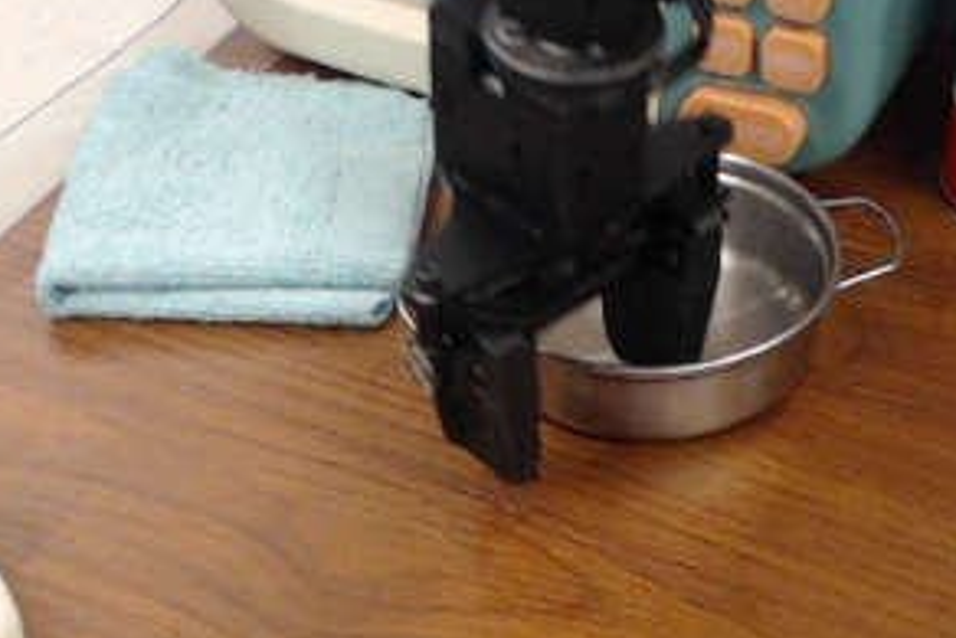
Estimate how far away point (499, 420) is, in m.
0.470
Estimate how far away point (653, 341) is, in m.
0.520
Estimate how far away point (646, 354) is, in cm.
52.5
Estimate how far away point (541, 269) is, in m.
0.477
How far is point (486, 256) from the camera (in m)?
0.451
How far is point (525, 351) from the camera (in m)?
0.461
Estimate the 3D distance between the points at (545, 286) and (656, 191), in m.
0.034
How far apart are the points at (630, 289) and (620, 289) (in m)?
0.004
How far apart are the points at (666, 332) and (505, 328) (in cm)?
6.9
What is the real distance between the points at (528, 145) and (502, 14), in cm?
2.9
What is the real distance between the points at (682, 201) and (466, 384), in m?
0.074
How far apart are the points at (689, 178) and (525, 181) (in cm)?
5.5
